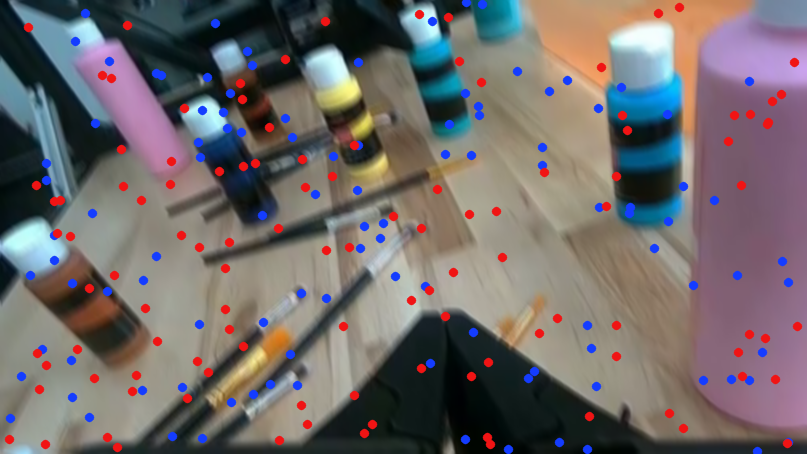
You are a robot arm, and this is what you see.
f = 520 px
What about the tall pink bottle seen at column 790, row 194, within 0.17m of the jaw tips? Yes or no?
yes
